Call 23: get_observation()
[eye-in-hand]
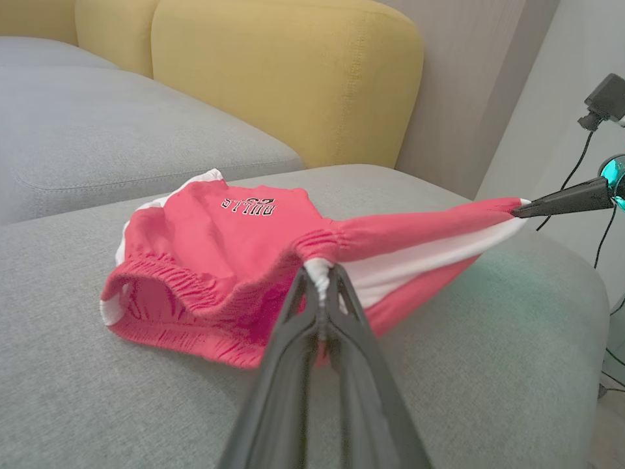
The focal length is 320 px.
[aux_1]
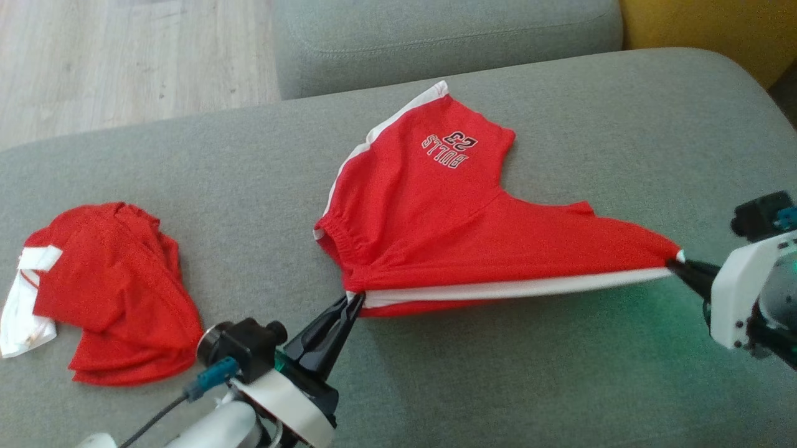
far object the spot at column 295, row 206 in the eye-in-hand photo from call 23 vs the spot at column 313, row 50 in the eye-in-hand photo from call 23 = the spot at column 313, row 50 in the eye-in-hand photo from call 23
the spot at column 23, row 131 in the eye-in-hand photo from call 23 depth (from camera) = 58.9 cm
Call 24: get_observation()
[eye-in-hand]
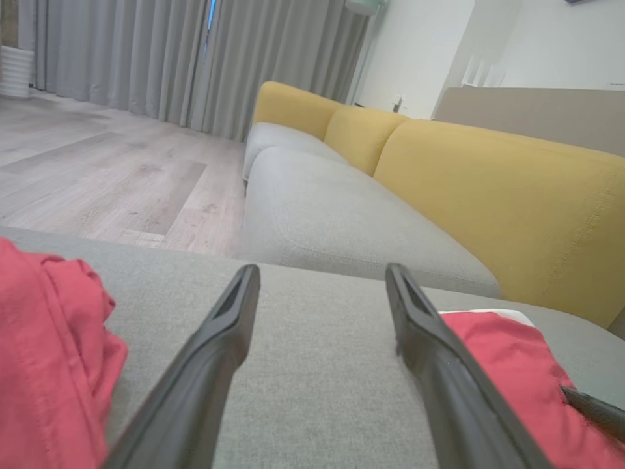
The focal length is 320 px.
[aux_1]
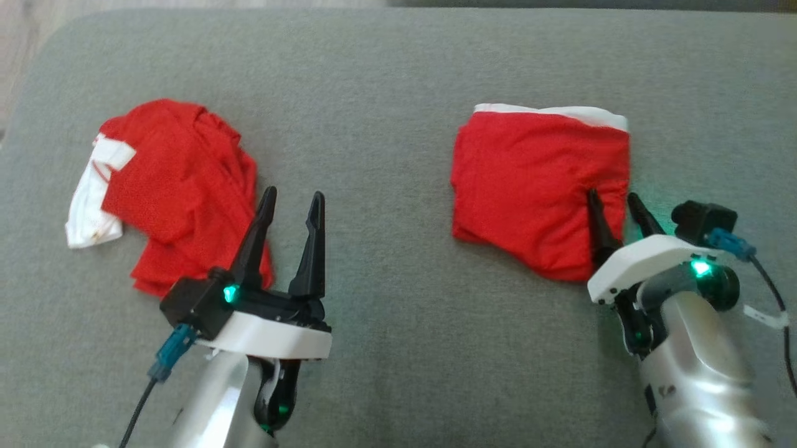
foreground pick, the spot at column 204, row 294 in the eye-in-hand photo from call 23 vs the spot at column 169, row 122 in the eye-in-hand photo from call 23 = the spot at column 204, row 294 in the eye-in-hand photo from call 23
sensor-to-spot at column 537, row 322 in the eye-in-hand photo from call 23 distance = 31.3 cm
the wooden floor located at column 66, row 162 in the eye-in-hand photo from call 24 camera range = 152.8 cm
